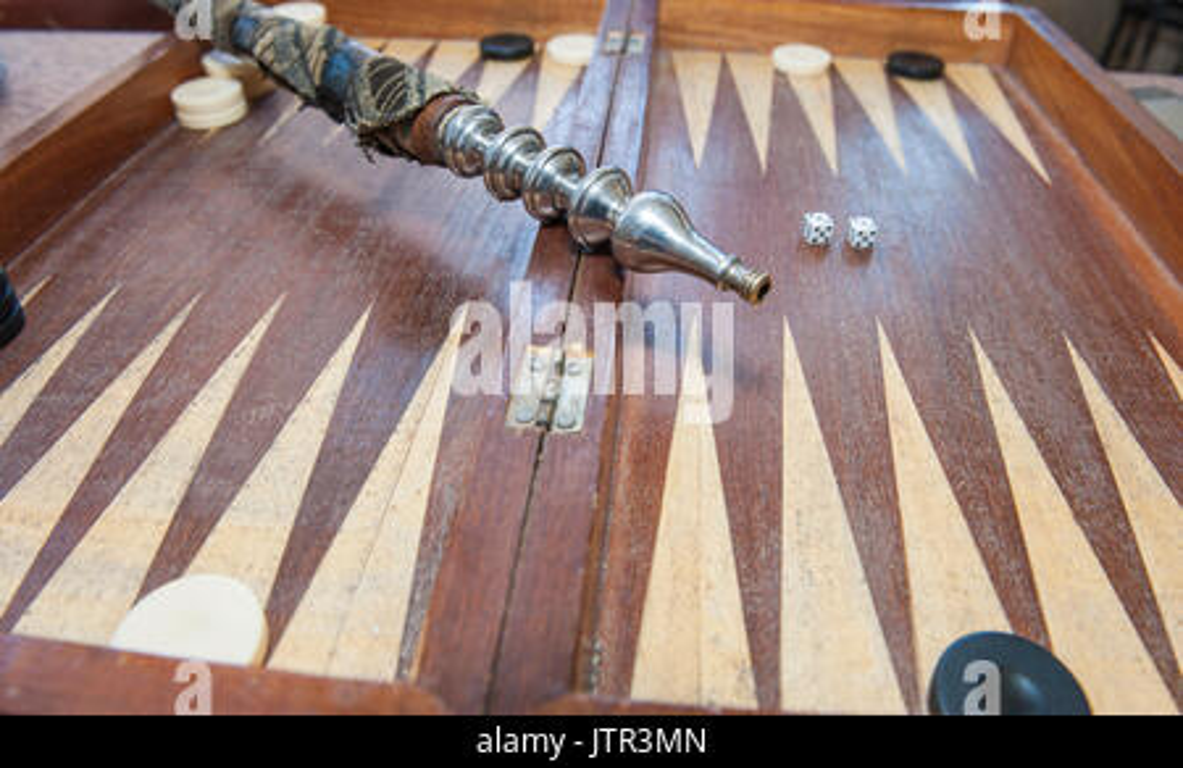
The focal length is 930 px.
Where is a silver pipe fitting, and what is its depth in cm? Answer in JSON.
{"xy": [590, 201], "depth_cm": 25.4}
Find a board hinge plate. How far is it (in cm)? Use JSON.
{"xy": [553, 390], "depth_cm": 23.0}
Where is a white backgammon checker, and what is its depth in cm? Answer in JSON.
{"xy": [198, 622], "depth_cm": 20.5}
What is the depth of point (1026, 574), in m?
0.219
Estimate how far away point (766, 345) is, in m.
0.276
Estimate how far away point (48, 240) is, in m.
0.318
